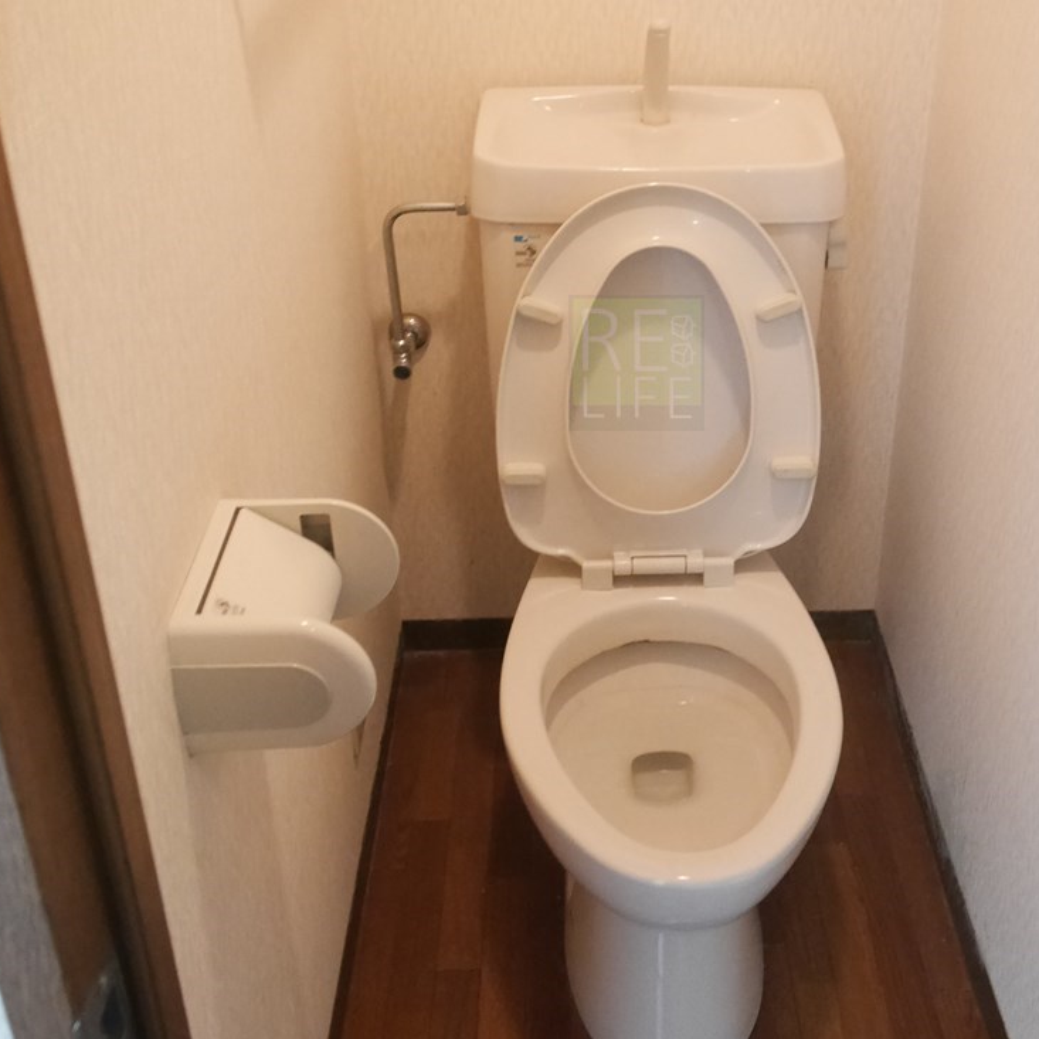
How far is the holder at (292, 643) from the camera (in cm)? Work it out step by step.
Opposite edges: (283, 500), (283, 749)
True size ≈ 18.3 cm
Apparent size = 749 - 500 = 249 px
Focal length ≈ 1360 px
Distance from the camera = focal length * true size / apparent size = 1360 * 18.3 / 249 = 100.0 cm
